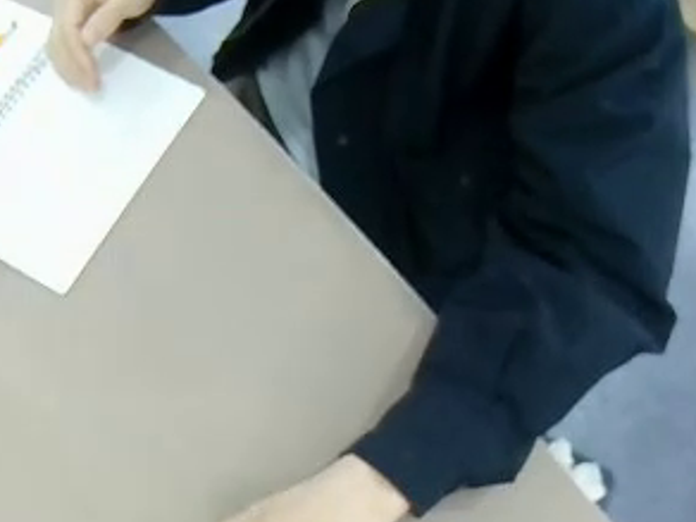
the spot at (547,25) camera distance:
0.57 m
the spot at (651,423) depth (from camera):
1.59 m
3D distance between the spot at (573,141) and the spot at (651,423):
1.16 m
range to the spot at (41,237):
0.65 m
the spot at (268,311) distance to camera:
0.64 m
